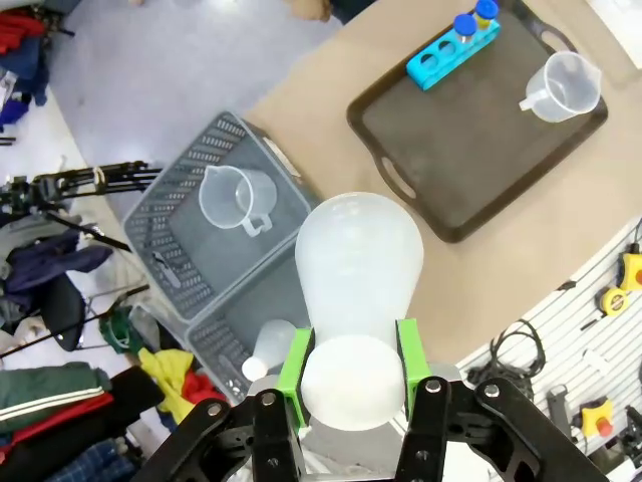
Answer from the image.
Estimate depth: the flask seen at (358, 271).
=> Around 6.6 in.
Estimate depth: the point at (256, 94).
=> Around 61.4 in.
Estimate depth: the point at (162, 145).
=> Around 67.8 in.
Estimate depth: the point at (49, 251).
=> Around 57.3 in.
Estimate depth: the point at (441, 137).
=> Around 22.0 in.
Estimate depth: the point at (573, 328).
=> Around 26.5 in.
